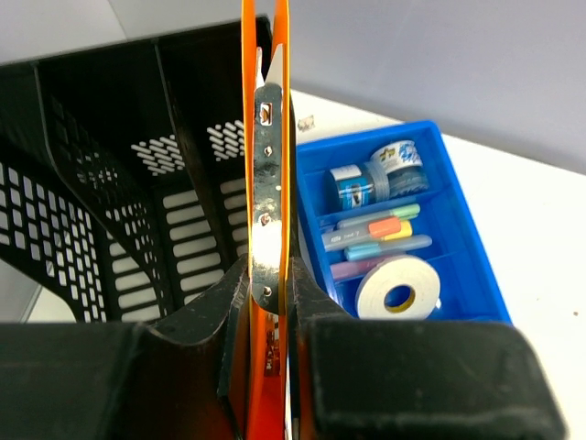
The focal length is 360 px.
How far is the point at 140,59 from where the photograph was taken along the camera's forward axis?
26.6cm

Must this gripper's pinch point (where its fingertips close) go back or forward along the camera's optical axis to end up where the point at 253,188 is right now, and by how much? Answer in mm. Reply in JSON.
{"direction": "back", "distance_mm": 27}

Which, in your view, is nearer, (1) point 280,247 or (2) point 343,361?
(2) point 343,361

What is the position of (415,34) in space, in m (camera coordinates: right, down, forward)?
(0.151, -0.220, 0.416)

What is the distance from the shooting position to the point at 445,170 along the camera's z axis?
17.78 inches

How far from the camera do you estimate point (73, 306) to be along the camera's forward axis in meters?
0.369

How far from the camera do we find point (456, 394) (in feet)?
0.098

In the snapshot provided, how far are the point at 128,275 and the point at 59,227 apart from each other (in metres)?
0.117

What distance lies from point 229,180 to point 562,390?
0.529 meters

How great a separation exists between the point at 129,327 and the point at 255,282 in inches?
3.16

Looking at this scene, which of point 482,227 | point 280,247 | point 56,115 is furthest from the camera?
point 482,227

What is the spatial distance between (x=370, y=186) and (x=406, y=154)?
0.216 ft

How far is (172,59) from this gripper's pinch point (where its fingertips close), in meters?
0.209

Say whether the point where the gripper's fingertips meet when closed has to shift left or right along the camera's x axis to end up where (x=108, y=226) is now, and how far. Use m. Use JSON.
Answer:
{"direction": "left", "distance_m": 0.139}

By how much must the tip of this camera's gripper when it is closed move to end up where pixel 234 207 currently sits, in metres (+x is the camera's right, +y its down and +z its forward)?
(-0.066, -0.039, 0.355)

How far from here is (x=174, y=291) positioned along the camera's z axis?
46.9 cm

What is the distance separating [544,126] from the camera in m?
0.495

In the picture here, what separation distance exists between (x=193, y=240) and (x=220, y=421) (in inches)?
16.94

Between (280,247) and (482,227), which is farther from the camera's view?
(482,227)

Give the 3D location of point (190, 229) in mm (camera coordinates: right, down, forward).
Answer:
(-131, 8, 494)

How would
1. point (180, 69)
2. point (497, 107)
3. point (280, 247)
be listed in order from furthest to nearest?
point (497, 107) > point (180, 69) > point (280, 247)

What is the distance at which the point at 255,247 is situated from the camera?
12.0cm

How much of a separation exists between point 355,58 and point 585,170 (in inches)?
15.97

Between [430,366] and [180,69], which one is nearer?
[430,366]

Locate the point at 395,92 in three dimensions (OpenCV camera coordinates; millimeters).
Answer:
(159, -192, 523)

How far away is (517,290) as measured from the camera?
50.0 cm

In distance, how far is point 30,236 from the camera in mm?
328
